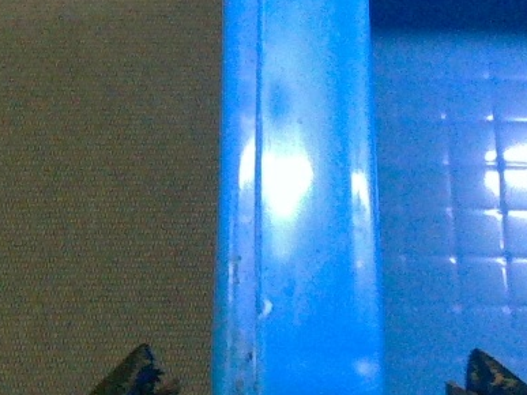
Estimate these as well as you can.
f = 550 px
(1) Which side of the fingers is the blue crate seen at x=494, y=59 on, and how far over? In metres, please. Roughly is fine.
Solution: Right 0.10 metres
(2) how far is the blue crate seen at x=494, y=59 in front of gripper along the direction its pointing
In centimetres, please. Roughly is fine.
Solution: 18 centimetres
